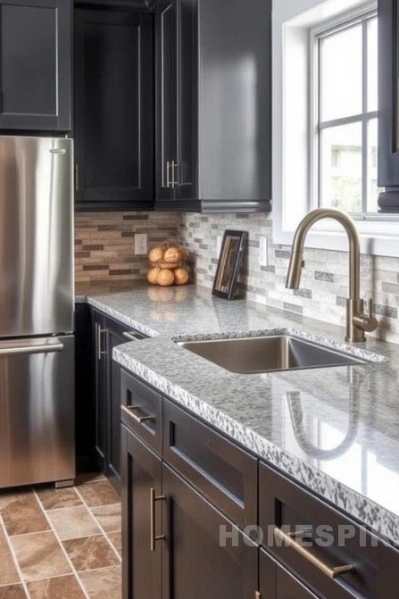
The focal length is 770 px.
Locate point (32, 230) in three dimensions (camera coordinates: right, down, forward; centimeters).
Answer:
(-74, -30, 342)

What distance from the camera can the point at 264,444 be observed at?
4.40 ft

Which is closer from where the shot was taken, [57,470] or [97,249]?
[57,470]

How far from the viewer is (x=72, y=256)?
3506 millimetres

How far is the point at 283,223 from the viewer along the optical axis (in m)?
3.05

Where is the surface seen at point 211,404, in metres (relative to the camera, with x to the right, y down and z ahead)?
(0.02, 0.21, 1.58)

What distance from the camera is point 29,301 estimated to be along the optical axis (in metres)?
3.45

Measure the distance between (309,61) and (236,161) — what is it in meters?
0.48

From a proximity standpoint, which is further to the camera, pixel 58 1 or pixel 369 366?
pixel 58 1

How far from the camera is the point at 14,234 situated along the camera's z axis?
339 centimetres

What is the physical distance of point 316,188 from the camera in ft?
9.98

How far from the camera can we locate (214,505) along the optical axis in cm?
158

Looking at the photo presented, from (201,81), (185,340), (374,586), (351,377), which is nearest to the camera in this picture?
(374,586)

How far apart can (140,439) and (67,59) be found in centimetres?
220

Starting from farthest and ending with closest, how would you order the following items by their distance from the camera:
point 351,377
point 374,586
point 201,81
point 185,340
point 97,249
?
point 97,249 → point 201,81 → point 185,340 → point 351,377 → point 374,586

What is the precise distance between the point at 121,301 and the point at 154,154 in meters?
0.92

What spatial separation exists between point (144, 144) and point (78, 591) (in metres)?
2.23

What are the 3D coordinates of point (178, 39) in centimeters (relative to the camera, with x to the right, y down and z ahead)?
(-9, -113, 334)

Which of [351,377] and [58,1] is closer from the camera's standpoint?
[351,377]

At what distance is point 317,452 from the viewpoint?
1268mm

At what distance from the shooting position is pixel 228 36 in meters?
3.04

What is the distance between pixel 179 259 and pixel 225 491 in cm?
260

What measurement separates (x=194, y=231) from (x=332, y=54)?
1513 millimetres
